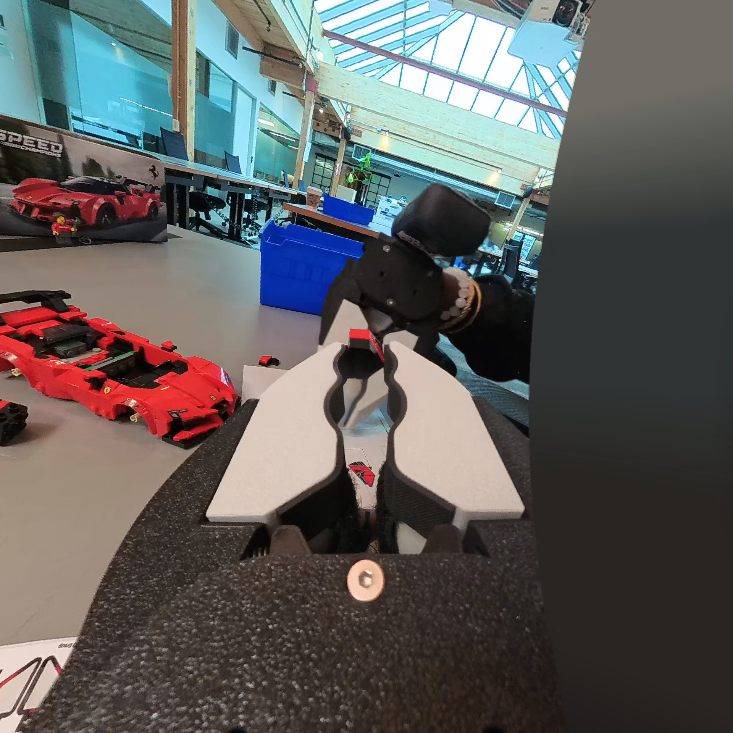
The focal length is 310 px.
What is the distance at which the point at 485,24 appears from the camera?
454.0 cm

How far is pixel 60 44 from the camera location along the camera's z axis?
3.581 metres

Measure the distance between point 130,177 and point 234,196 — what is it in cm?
381.3

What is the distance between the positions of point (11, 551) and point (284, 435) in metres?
0.149

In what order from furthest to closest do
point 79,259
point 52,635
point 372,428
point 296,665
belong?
point 79,259, point 372,428, point 52,635, point 296,665

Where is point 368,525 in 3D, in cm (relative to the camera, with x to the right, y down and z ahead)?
(0.1, 9.5, 18.4)

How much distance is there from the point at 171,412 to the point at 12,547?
0.275 ft

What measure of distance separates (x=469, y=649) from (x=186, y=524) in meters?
0.055

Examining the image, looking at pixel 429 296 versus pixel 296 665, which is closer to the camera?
pixel 296 665

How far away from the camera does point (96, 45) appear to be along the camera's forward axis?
12.326ft

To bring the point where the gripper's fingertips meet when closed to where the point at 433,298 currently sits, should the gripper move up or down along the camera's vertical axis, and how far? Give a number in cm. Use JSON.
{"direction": "up", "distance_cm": 4.6}

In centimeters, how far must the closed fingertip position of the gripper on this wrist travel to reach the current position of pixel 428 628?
11.1

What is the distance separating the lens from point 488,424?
0.084 metres

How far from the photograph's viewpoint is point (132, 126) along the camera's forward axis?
14.188 ft

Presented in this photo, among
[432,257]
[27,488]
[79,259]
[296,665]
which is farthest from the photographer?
[79,259]

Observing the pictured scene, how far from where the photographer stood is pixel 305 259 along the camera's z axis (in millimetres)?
431

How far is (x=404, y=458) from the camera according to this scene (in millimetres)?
75

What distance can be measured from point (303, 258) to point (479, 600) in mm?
438

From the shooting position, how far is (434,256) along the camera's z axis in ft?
0.735

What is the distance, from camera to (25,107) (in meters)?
3.658

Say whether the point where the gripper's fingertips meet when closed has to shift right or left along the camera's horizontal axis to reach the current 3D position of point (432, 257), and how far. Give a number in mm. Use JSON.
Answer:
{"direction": "right", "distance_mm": 53}

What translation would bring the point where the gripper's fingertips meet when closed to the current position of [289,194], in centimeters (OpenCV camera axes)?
(-117.8, -262.5, 456.5)

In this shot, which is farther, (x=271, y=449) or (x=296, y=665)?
(x=271, y=449)

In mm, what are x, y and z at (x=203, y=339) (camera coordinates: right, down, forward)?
(-174, -28, 328)

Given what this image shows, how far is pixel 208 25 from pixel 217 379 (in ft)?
23.420

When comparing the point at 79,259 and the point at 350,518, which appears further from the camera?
the point at 79,259

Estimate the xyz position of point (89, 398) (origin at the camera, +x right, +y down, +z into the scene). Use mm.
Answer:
(-176, 20, 195)
